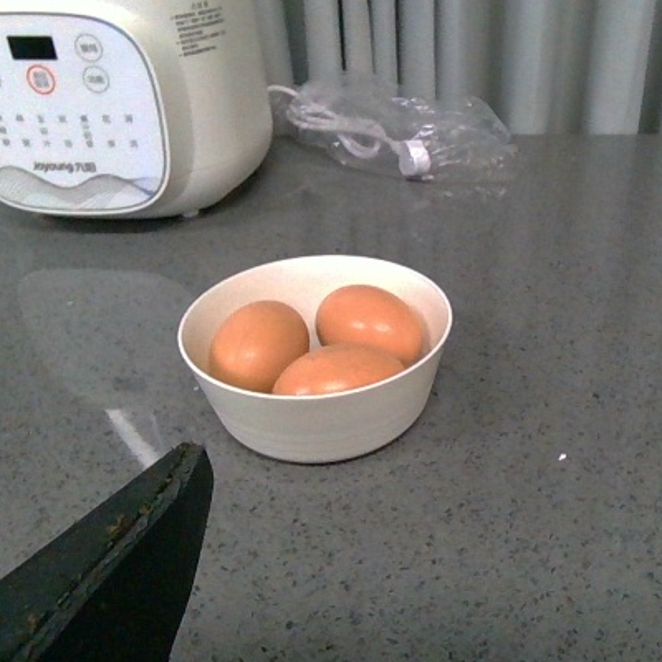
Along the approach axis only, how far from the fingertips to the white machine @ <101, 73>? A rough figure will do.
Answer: 0.35 m from the fingertips.
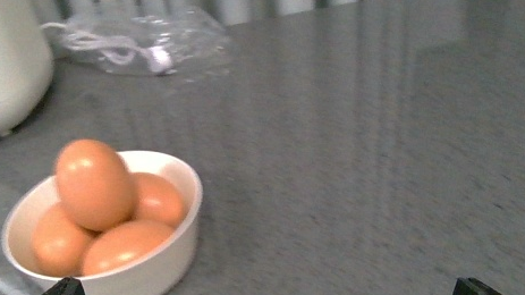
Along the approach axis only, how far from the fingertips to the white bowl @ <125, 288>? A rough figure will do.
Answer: 0.10 m from the fingertips.
